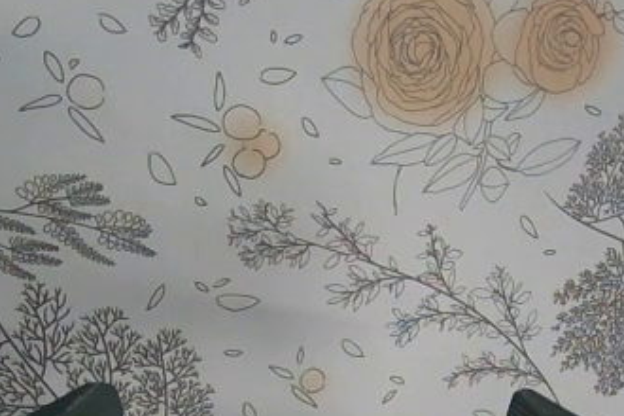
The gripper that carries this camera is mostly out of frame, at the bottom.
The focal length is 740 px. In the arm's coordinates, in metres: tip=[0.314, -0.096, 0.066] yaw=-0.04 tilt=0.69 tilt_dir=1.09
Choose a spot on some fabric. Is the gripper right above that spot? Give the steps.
Fabric: at (318, 150)
Spot straight below the gripper: (244, 332)
Offset right in the image ≈ 0.020 m
Offset up in the image ≈ 0.047 m
Image right, in the arm's axes = (cos(yaw), sin(yaw)) = (cos(-0.04), sin(-0.04)) = (0.999, -0.040)
Image up, in the arm's axes = (-sin(yaw), cos(yaw)) = (0.040, 0.999)
Move = offset right × image right + offset up × image up = 0.020 × (0.999, -0.040) + 0.047 × (0.040, 0.999) = (0.022, 0.046) m
Goal = tip + move = (0.314, -0.096) + (0.022, 0.046) = (0.336, -0.050) m
Distance to move = √(0.022² + 0.046²) = 0.051 m
Lined up (within 0.02 m)? 0.051 ≥ 0.02, so no
